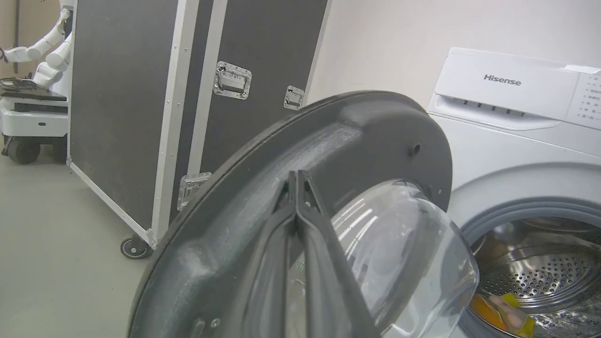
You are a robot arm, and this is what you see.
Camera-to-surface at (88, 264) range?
Its depth is about 802 millimetres.
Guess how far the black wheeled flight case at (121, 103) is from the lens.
784 millimetres or so.
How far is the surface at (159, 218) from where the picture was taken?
Maybe 731 millimetres.
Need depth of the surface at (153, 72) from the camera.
I'd say 665 millimetres.
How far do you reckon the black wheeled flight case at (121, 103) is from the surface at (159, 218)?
The distance is about 431 millimetres.
